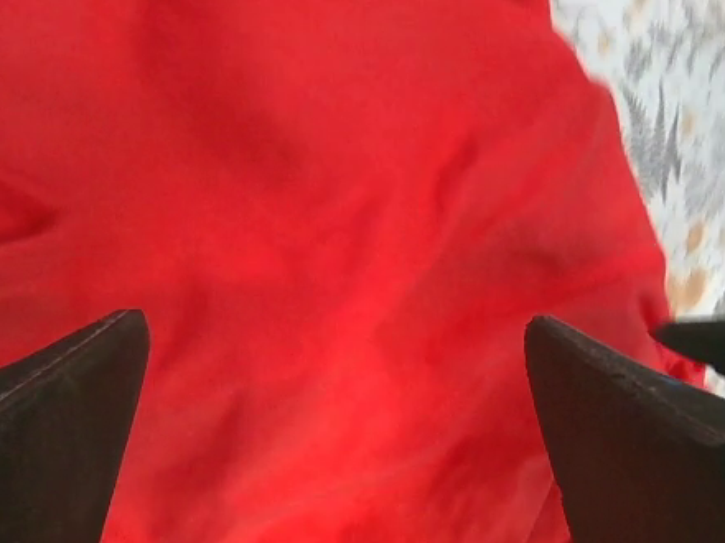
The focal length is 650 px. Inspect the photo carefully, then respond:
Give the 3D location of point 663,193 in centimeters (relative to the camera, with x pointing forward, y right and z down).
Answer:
(41.1, 19.0, -5.0)

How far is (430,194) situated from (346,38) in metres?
0.070

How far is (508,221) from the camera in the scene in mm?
287

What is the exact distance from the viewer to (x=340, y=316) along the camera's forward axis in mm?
251

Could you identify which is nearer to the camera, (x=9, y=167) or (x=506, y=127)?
(x=9, y=167)

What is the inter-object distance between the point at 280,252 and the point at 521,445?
15.5cm

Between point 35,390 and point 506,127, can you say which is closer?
point 35,390

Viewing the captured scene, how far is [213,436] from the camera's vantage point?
23.1cm

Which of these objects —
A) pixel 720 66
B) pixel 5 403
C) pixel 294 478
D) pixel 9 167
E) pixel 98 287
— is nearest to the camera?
pixel 5 403

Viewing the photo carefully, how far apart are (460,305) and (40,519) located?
0.688 ft

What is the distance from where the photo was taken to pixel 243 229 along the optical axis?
0.218m

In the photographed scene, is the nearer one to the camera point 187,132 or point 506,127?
point 187,132

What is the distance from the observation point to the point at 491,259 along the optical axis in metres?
0.288

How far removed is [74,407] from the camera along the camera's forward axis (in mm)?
110

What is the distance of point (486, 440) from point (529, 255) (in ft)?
0.285

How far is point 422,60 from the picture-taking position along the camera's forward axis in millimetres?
246

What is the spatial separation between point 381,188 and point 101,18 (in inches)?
4.42

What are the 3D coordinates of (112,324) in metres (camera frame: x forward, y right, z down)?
(0.131, -0.051, 0.011)

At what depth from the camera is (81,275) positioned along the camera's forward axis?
7.63 inches

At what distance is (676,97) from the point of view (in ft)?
1.312

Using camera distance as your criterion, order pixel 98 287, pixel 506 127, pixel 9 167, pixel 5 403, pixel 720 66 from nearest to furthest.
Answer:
pixel 5 403, pixel 9 167, pixel 98 287, pixel 506 127, pixel 720 66

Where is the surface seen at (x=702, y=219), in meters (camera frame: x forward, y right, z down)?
(0.451, 0.235, -0.036)

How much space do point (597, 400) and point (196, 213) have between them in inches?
5.53
